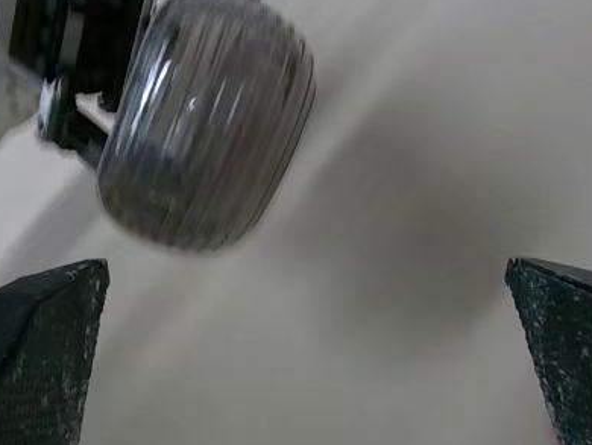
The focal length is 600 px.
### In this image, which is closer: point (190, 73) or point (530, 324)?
Point (530, 324)

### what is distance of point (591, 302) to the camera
0.081 m

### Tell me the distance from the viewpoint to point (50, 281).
0.081 m

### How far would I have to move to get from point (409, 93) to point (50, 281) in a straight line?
0.238 m

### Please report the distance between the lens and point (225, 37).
0.157 m

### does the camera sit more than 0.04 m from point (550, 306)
Yes

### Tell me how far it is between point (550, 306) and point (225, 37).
0.106 m

